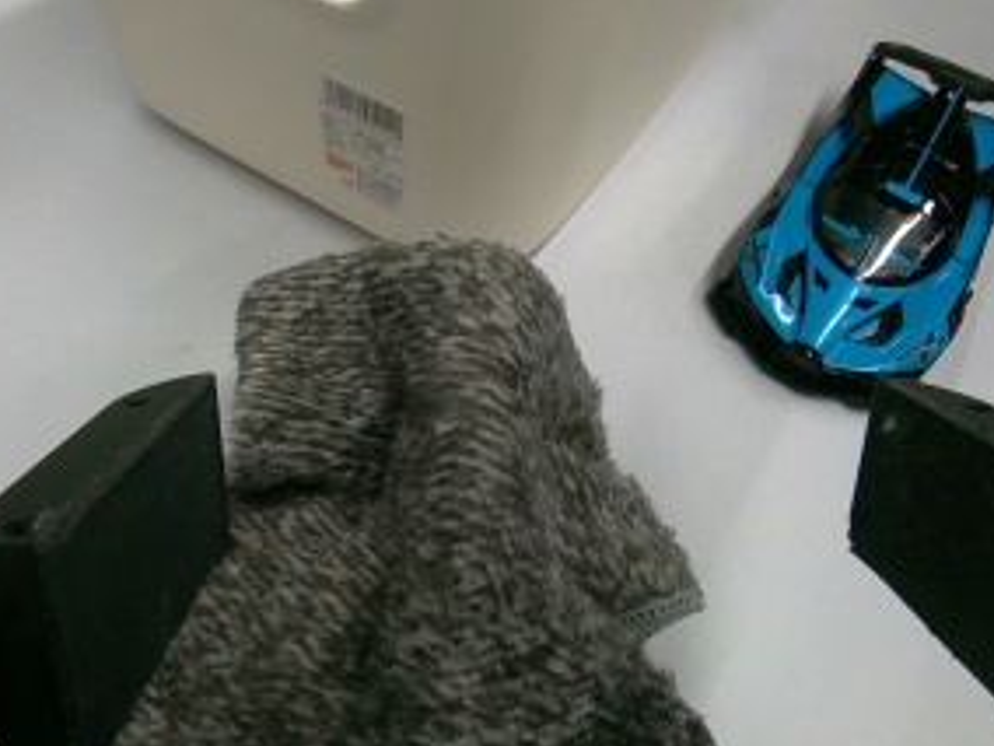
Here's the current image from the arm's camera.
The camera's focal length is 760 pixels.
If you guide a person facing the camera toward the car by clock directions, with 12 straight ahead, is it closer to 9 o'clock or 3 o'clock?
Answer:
9 o'clock.
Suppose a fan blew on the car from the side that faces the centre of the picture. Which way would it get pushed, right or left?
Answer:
Right.
